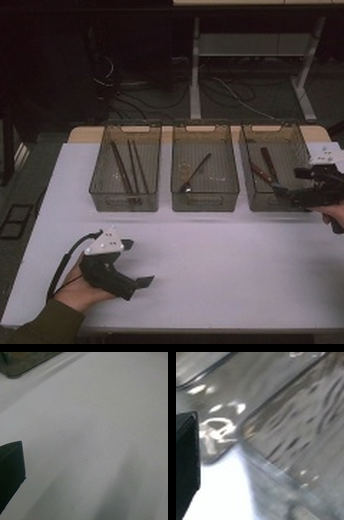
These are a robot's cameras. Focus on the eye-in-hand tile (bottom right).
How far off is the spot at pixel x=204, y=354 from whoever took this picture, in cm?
The spot at pixel x=204, y=354 sits about 29.5 cm away.
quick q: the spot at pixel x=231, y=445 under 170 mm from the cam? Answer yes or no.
no
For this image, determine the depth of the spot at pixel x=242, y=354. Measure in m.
Maybe 0.190 m.
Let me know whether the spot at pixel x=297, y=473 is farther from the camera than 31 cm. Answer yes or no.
no
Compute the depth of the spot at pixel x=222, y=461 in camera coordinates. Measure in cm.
I'd estimate 23.8 cm.
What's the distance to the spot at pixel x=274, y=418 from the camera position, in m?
About 0.175 m.
